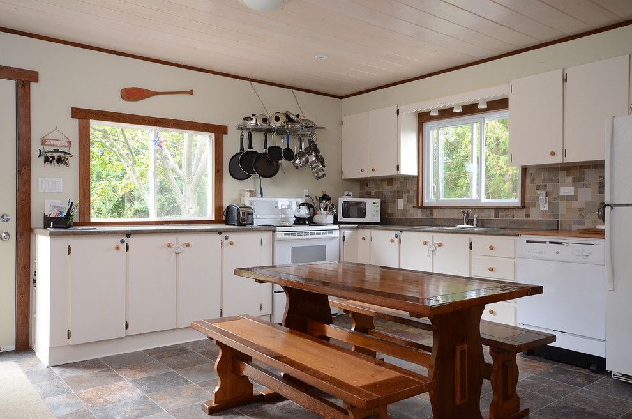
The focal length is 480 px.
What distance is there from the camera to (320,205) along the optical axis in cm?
534

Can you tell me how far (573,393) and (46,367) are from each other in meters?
3.39

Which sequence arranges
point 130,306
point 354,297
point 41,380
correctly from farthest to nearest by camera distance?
point 130,306 → point 41,380 → point 354,297

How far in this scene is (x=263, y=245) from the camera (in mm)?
4371

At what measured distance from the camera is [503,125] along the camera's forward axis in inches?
178

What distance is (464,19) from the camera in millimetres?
3434

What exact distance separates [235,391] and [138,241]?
59.9 inches

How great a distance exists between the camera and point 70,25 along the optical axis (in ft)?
11.7

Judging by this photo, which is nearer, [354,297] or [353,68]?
[354,297]

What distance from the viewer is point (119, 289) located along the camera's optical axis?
3580 mm

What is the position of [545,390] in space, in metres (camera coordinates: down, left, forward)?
(1.09, -1.39, 2.93)

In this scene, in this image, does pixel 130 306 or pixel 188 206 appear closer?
pixel 130 306

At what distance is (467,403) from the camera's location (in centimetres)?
228

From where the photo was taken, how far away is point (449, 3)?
3.17 metres

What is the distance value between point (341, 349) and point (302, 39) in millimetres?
2539

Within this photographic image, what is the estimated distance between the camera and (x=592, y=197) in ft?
12.5

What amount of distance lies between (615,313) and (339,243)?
2.49 metres

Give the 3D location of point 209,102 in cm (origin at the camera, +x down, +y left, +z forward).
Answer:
(-104, 103, 469)

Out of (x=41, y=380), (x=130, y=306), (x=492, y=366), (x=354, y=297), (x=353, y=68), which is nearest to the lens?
(x=354, y=297)

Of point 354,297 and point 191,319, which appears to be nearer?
point 354,297

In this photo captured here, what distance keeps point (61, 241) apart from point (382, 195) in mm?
3372

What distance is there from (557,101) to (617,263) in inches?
54.5

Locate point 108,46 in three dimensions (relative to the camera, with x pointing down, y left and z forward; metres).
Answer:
(-1.35, 1.73, 4.02)
